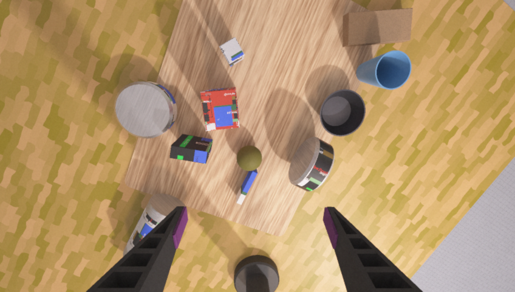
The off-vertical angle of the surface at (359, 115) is 22°.
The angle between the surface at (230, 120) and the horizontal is 0°.
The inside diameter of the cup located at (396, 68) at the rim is 0.048 meters.
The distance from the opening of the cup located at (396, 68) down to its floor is 0.069 meters.
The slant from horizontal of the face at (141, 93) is 0°.
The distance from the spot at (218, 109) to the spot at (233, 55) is 0.076 meters.
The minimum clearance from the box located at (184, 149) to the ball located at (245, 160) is 0.044 meters.
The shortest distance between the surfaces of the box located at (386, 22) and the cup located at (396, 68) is 0.023 meters.
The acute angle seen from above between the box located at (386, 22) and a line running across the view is 5°.
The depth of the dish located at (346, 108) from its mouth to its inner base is 0.026 meters.
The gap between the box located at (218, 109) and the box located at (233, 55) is 0.031 meters.
